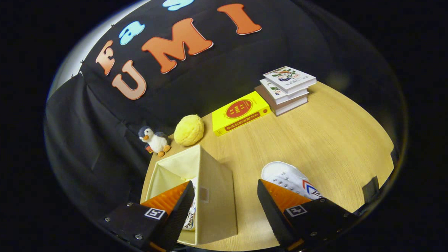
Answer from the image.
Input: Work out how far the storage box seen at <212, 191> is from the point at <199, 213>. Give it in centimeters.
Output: 7.3 centimeters
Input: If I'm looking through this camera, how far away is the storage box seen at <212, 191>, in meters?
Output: 0.222 meters
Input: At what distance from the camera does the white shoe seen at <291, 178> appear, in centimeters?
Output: 22.1 centimeters
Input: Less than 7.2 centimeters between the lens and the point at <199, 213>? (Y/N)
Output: N
